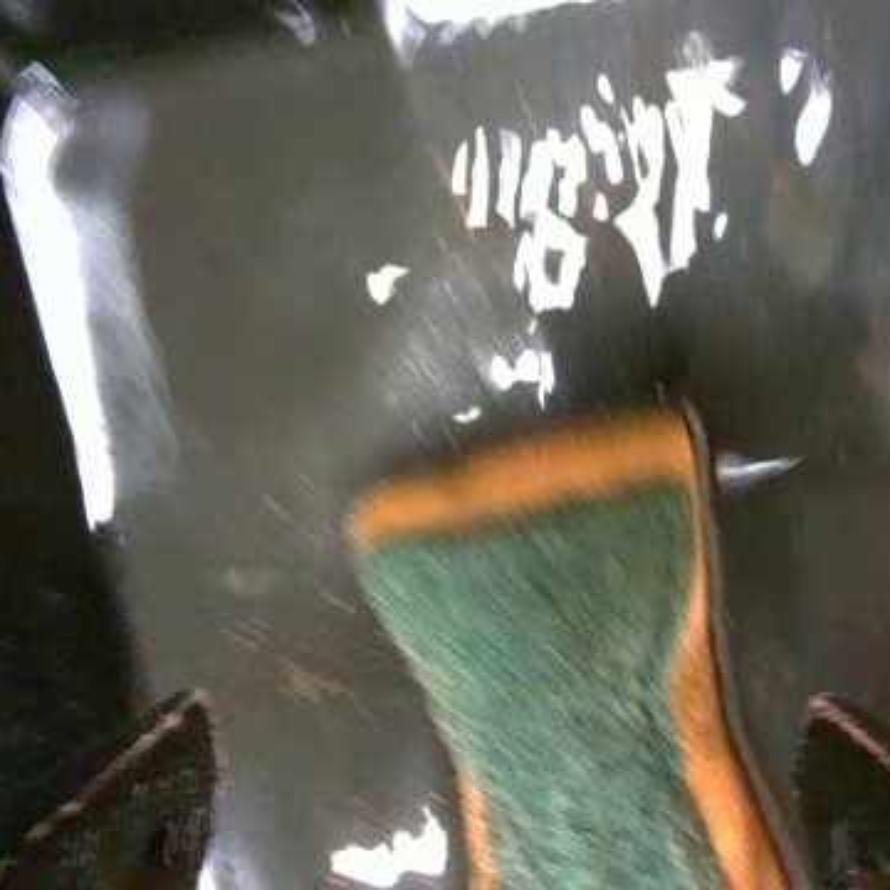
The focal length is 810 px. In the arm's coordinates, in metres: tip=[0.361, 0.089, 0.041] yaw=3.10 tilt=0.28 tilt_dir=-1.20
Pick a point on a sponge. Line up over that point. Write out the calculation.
Sponge: pixel (530, 545)
Spot straight below the gripper: (534, 600)
Gap right in the image ≈ 0.000 m
Gap up in the image ≈ 0.014 m
Image right, in the arm's axes = (cos(yaw), sin(yaw)) = (cos(3.10), sin(3.10)) = (-0.999, 0.042)
Image up, in the arm's axes = (-sin(yaw), cos(yaw)) = (-0.042, -0.999)
Move = gap right × image right + gap up × image up = 0.000 × (-0.999, 0.042) + 0.014 × (-0.042, -0.999) = (-0.001, -0.014) m
New position = tip + move = (0.361, 0.089) + (-0.001, -0.014) = (0.360, 0.075) m
Length of the move = √((-0.001)² + (-0.014)²) = 0.014 m
Lined up before moving (within 0.02 m)? 0.014 < 0.02, so yes
